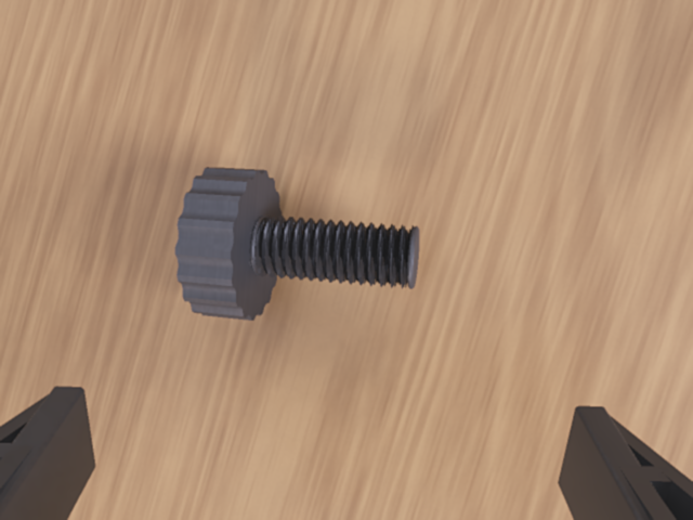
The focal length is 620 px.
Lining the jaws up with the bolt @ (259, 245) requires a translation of 1.8 centimeters to the left and 2.6 centimeters up.
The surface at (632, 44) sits 12.3 centimeters from the gripper's fingertips.
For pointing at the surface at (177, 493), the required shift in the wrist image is down.
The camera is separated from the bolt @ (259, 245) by 15.0 centimeters.
